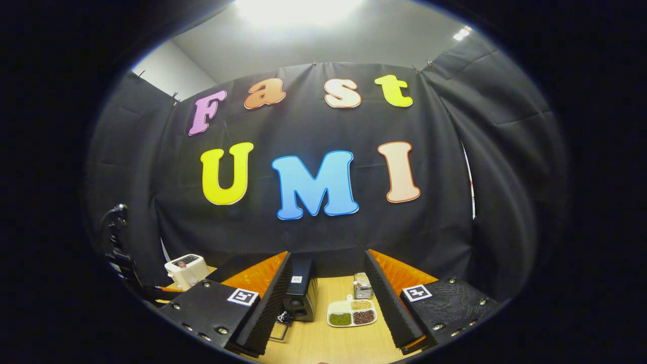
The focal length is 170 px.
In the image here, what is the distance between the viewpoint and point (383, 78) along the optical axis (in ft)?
2.150

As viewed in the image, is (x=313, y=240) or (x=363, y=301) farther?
(x=313, y=240)

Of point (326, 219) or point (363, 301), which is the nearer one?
point (363, 301)

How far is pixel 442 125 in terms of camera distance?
582mm

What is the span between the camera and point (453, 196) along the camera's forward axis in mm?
557

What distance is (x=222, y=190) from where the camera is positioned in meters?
0.627

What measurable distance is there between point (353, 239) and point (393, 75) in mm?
1013

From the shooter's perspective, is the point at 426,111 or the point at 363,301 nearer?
the point at 363,301

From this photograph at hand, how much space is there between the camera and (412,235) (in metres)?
0.618

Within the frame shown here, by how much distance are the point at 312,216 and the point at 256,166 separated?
1.101ft

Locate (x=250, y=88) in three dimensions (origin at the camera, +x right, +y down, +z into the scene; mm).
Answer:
(-404, -600, 660)

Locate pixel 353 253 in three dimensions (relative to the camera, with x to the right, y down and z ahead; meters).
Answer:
(0.124, 0.328, 0.628)

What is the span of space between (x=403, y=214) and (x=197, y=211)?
96.0 cm

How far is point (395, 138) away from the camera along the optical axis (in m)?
0.635

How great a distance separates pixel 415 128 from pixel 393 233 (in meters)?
0.557

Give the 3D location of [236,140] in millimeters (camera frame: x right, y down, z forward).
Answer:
(-408, -234, 642)

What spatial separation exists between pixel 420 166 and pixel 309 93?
2.116ft

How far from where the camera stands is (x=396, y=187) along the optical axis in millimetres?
624

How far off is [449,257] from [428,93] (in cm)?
97.2

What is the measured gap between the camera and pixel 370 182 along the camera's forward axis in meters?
0.636

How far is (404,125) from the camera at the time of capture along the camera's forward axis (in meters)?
0.636
